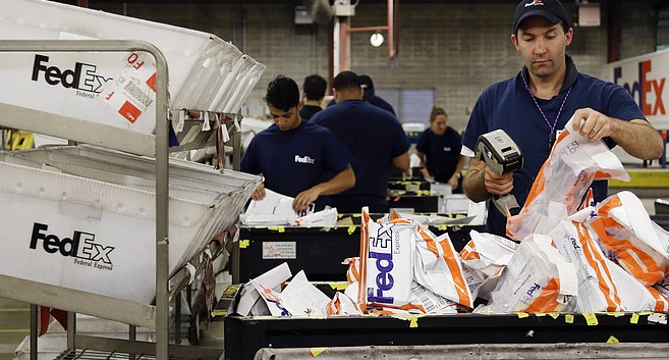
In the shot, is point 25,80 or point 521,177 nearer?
point 25,80

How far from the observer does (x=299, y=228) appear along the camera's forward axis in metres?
3.46

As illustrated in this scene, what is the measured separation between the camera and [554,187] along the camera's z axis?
2.08 meters

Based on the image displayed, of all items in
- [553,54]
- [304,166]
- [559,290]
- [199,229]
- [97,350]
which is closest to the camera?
[559,290]

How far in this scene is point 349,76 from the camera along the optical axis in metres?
4.84

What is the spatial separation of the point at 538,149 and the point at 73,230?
1.39 metres

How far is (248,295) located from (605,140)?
121 cm

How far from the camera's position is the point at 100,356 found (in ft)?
10.1

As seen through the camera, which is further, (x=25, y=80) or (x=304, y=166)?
(x=304, y=166)

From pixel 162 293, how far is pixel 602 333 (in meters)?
1.03

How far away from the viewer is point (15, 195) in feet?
6.54

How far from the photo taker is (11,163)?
2027 mm

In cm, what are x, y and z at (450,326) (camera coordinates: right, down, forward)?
(25, 32, 175)

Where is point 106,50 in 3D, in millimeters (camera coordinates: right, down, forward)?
(-542, -307, 1904)

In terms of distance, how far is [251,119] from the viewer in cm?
841

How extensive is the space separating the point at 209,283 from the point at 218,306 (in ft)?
1.11

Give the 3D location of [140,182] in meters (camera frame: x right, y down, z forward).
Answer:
(-0.55, 0.01, 2.26)

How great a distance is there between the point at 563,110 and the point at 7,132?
293 inches

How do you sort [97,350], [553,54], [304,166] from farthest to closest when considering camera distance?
[304,166] > [97,350] > [553,54]

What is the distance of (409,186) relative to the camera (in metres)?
6.28

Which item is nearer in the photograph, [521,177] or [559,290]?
[559,290]

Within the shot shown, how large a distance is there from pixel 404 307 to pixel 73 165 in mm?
1097

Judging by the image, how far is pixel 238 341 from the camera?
1767mm
